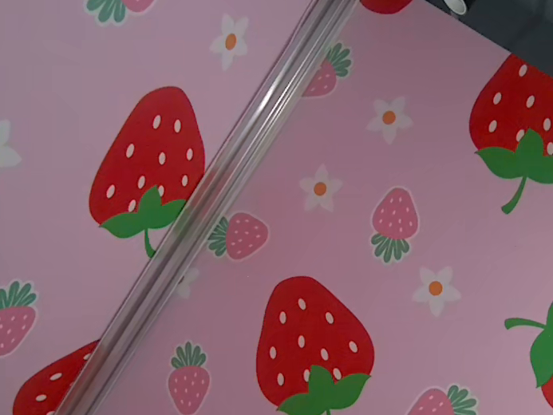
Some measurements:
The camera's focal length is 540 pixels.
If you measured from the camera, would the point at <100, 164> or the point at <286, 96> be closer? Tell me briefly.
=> The point at <100, 164> sits closer.
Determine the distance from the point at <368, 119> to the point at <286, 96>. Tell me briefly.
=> They're about 4.7 in apart.
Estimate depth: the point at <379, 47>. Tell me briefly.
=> Depth: 30.9 in.
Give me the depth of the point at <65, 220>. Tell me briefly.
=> Depth: 26.5 in.
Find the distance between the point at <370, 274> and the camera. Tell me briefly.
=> The point at <370, 274> sits about 27.7 in away.
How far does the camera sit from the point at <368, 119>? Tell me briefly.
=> I'd estimate 30.0 in.
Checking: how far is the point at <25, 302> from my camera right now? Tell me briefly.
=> 26.9 in.
